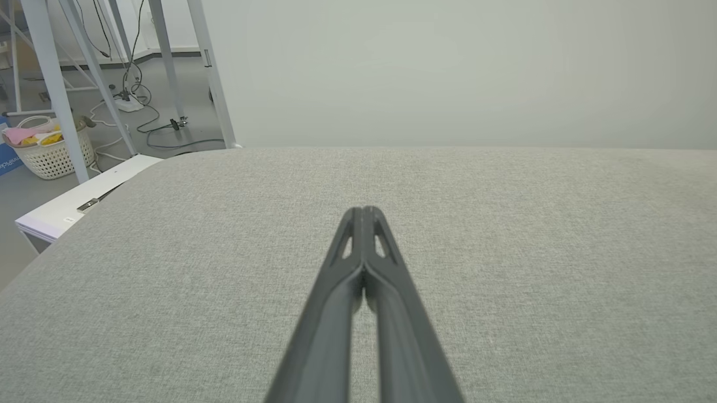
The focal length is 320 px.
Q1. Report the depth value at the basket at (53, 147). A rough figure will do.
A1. 109 centimeters

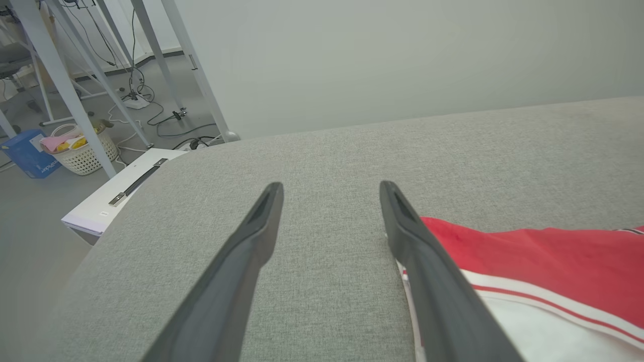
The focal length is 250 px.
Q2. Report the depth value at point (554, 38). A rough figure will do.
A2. 50 centimeters

